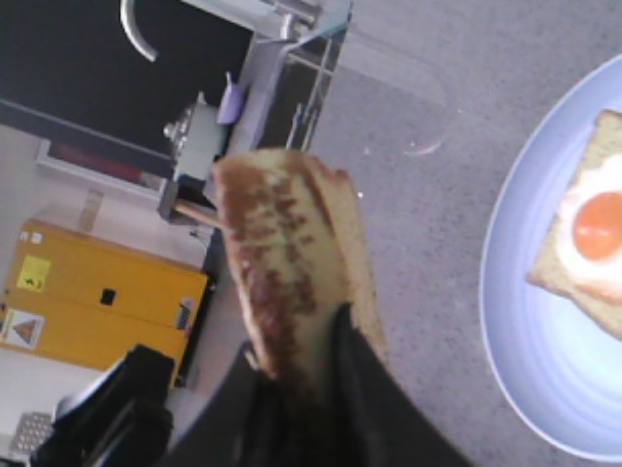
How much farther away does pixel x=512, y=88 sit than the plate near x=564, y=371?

154 mm

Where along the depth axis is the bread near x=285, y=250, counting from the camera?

108 mm

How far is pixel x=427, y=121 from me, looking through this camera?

681 mm

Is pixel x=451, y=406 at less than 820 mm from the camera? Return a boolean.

true

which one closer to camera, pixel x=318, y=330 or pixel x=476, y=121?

pixel x=318, y=330

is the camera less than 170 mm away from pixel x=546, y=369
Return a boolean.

false

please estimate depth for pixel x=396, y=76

806 mm

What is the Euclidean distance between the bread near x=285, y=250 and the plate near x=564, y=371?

334 mm

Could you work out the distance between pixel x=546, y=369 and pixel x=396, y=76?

489 mm

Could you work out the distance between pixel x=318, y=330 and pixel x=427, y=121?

602 mm

